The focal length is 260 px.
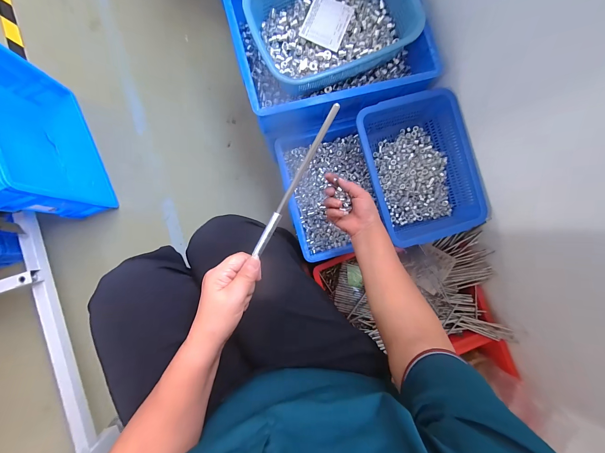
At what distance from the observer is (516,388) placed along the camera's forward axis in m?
0.638

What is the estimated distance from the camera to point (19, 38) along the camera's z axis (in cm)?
82.1

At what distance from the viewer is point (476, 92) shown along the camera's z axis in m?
0.598

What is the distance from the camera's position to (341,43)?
56.6 cm

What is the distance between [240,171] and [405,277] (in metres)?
0.615

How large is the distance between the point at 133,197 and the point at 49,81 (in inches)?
15.27

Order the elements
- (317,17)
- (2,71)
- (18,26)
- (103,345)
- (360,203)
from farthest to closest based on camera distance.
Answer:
(18,26), (2,71), (317,17), (360,203), (103,345)

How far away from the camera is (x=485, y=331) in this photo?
67.4 centimetres

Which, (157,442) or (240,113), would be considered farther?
(240,113)

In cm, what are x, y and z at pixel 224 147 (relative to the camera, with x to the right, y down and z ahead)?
(-25.0, -25.2, 83.1)

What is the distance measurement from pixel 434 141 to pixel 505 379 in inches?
24.71

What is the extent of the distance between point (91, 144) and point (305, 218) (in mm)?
711

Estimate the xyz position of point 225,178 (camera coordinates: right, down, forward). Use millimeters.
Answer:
(-249, -155, 836)

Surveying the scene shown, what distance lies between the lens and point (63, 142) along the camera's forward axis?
0.782 m

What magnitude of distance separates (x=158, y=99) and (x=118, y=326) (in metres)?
0.699

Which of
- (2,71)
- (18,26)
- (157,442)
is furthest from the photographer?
(18,26)

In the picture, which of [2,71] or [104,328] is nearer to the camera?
[104,328]

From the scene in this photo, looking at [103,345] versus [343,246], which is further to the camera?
[343,246]

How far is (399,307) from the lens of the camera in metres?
0.393

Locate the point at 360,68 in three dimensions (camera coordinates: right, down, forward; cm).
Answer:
(13.1, -35.7, 58.7)

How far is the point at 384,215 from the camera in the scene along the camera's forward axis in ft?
1.828

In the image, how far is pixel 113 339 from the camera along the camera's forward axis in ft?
1.147

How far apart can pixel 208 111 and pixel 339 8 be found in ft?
1.516
